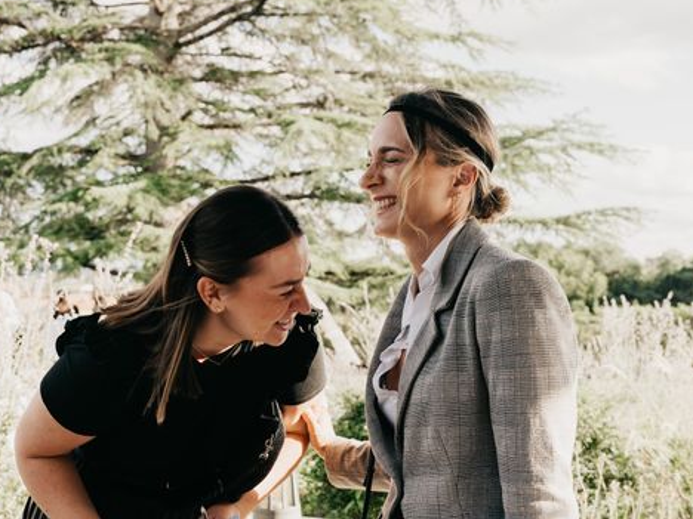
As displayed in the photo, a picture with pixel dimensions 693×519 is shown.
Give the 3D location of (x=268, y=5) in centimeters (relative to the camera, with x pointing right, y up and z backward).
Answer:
(-135, 440, -1532)

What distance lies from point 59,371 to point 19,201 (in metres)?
15.6

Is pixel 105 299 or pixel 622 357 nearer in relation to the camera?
pixel 105 299

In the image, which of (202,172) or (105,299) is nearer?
(105,299)

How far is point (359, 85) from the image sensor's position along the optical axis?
1632 cm

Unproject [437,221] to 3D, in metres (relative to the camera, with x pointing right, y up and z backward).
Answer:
(0.19, 0.08, -1.82)

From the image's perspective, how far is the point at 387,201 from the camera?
1.86 m

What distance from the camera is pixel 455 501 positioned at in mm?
1558

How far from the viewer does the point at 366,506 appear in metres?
1.91

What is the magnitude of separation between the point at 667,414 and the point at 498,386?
4276 mm

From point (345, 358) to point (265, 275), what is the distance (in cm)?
647

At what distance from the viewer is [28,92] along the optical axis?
13293 millimetres

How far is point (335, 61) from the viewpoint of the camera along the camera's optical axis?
1675 cm

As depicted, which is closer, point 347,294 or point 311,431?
point 311,431

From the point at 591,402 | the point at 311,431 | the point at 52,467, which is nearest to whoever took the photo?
the point at 52,467

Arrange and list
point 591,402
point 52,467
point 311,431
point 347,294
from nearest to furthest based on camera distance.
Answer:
point 52,467 < point 311,431 < point 591,402 < point 347,294

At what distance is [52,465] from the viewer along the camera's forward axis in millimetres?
1733

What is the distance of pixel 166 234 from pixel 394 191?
12.3m

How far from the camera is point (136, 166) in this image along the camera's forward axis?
605 inches

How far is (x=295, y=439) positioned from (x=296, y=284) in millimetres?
571

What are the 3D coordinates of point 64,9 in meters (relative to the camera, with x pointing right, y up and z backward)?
(-4.98, 4.42, -15.59)

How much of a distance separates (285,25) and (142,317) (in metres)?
14.5

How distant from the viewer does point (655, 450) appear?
4652mm
